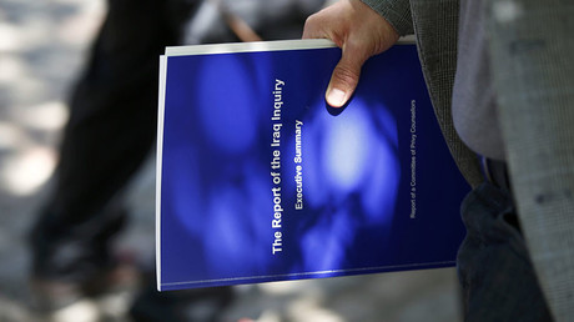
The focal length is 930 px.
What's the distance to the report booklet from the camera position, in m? About 0.810 m.
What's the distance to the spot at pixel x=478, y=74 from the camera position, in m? About 0.663 m.
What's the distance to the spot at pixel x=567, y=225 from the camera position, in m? About 0.616 m.
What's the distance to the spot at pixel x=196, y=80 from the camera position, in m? About 0.803 m.
